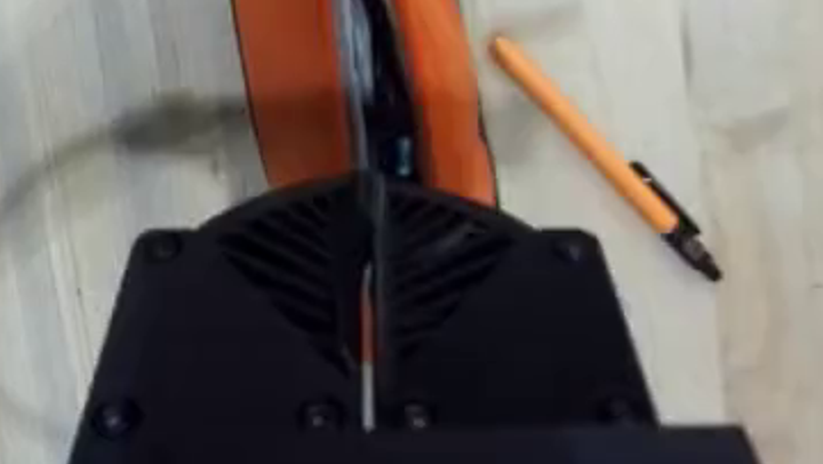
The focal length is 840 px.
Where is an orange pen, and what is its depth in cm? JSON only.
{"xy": [602, 168], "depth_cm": 36.1}
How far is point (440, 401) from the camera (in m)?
0.133
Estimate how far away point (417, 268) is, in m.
0.165
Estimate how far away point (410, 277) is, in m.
0.163
